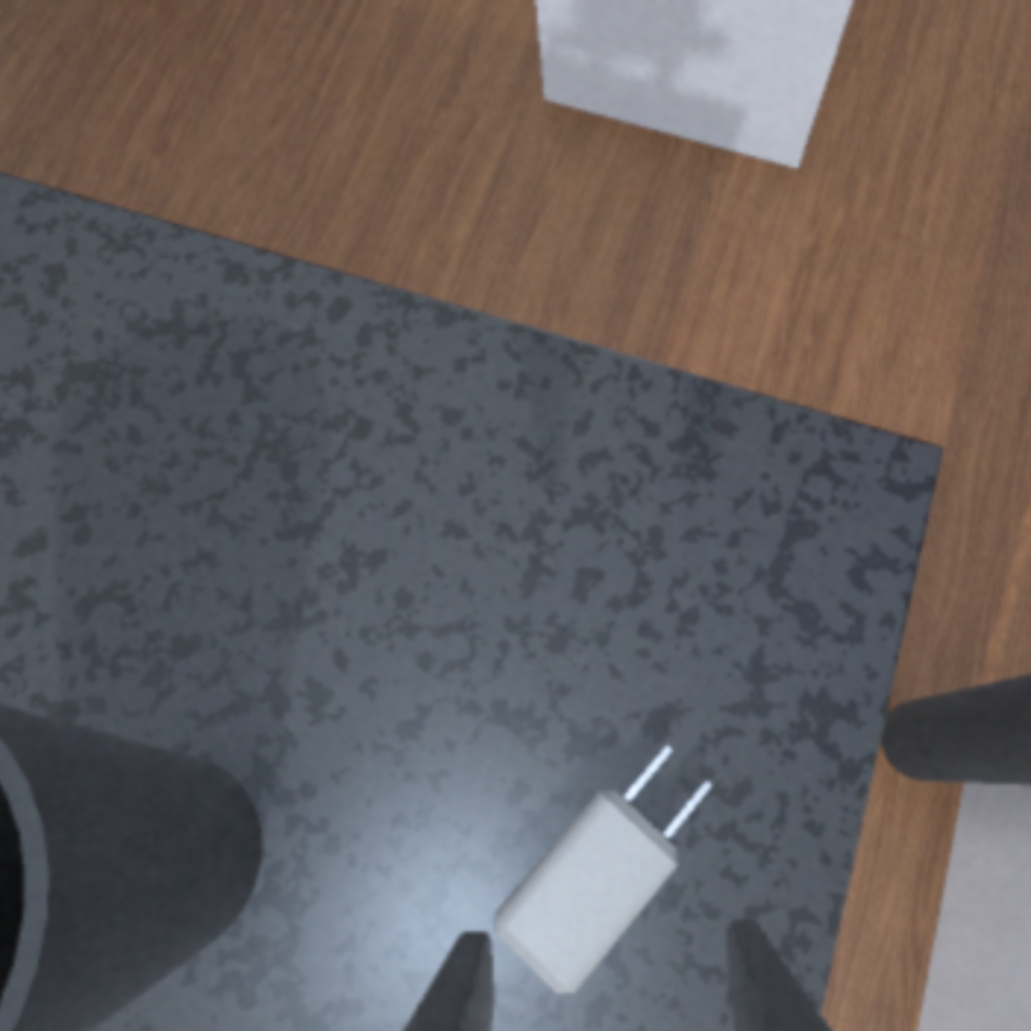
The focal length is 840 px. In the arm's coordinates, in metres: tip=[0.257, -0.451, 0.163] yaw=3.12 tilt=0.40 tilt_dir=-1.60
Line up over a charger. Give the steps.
Charger: pixel (588, 885)
Going straight down, the gripper lands at: (606, 882)
Error right in the image ≈ -0.004 m
Error up in the image ≈ -0.001 m
Image right, in the arm's axes = (cos(yaw), sin(yaw)) = (cos(3.12), sin(3.12)) = (-1.000, 0.022)
Image up, in the arm's axes = (-sin(yaw), cos(yaw)) = (-0.022, -1.000)
Move = error right · image right + error up · image up = -0.004 · (-1.000, 0.022) + (-0.001) · (-0.022, -1.000) = (0.004, 0.001) m
Goal = tip + move = (0.257, -0.451) + (0.004, 0.001) = (0.261, -0.450) m
Length of the move = √(0.004² + 0.001²) = 0.004 m
Lined up before moving (within 0.02 m)? 0.004 < 0.02, so yes
